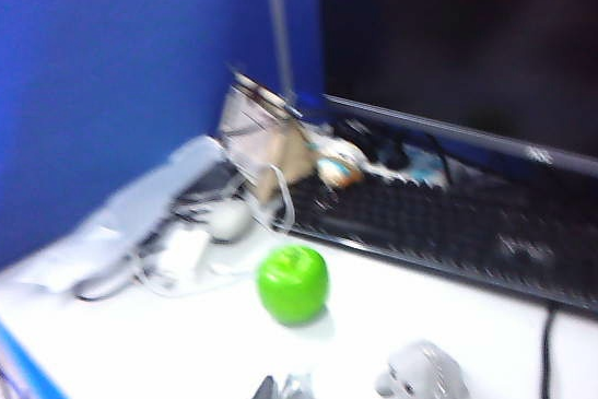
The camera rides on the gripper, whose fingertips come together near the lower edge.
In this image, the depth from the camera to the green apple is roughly 50 cm.
